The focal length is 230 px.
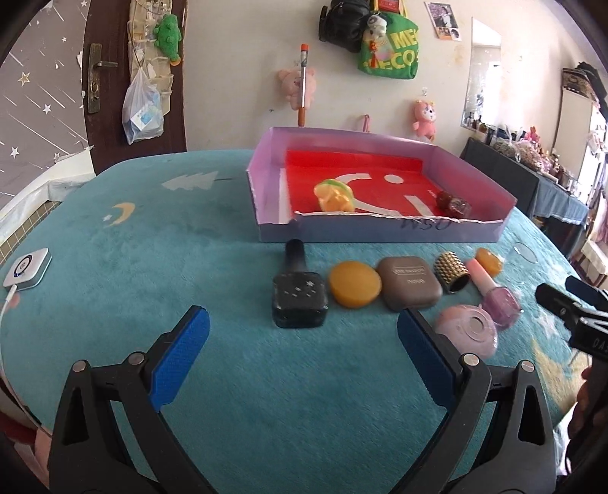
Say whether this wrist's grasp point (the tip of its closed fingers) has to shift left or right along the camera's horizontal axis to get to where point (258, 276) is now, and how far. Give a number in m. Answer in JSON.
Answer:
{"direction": "left", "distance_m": 0.034}

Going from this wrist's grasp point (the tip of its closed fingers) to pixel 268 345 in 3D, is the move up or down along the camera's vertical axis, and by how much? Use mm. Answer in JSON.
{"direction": "down", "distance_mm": 28}

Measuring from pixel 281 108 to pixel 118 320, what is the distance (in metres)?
1.28

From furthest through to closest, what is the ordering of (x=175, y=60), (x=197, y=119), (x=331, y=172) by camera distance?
1. (x=197, y=119)
2. (x=175, y=60)
3. (x=331, y=172)

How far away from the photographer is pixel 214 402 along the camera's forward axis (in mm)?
99

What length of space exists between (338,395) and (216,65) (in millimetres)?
1439

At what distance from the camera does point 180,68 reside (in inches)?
35.59

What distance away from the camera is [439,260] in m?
0.18

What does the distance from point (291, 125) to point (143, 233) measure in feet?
3.88

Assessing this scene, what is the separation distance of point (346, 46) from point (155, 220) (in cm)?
120.8

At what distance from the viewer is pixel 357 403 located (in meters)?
0.10

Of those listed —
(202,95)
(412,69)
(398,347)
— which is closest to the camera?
(398,347)

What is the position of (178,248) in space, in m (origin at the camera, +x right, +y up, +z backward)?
(-0.116, -0.006, -0.199)

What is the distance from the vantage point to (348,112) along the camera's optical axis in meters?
1.15

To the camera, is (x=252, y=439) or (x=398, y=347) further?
(x=398, y=347)

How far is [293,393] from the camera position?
0.11m

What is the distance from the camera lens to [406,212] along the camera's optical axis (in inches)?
10.87

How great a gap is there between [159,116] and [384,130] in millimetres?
1175

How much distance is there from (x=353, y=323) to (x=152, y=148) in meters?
1.14

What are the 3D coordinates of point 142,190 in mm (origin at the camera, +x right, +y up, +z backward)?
(-248, 81, -299)

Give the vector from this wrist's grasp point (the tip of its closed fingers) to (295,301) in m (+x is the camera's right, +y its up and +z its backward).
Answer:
(-0.003, -0.001, -0.008)

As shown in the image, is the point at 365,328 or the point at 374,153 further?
the point at 374,153

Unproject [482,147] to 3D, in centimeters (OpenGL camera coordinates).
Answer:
(112.9, 59.4, -105.5)

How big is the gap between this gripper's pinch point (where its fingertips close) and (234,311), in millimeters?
52

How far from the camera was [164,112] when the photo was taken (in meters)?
0.88

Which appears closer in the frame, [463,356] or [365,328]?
[463,356]

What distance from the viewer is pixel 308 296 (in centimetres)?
14.2
